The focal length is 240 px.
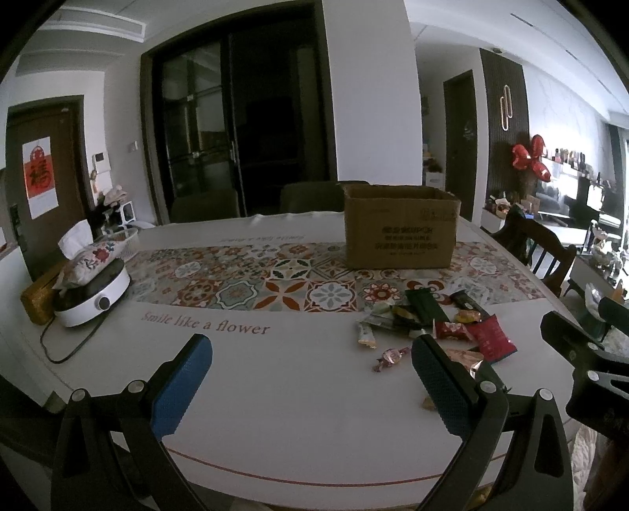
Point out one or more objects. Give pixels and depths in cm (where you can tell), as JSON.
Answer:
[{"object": "white cooker", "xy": [92, 289]}, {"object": "tissue pouch", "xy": [89, 258]}, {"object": "small wrapped candy", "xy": [389, 357], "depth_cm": 26.9}]

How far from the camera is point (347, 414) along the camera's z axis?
0.728ft

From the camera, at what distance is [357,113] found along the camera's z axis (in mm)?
1299

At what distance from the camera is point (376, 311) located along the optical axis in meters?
0.361

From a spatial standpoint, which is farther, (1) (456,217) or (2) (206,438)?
(1) (456,217)

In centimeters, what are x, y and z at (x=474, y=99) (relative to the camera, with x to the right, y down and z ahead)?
(190.5, -196.0, 181.8)

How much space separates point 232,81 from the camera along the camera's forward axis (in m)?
1.327

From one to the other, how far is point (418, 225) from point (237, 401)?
41.5cm

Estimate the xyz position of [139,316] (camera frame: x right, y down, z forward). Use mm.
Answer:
(-347, 98, 390)

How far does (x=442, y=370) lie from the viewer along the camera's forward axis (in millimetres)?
74

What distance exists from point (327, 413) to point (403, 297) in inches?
9.59

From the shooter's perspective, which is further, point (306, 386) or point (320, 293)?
point (320, 293)

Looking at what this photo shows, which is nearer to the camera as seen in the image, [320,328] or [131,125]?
[320,328]

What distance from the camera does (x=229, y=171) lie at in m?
1.675

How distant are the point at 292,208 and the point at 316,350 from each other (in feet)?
2.290

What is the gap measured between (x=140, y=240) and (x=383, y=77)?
1.661m

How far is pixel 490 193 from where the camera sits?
2.062 m

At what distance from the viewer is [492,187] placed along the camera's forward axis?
79.60 inches
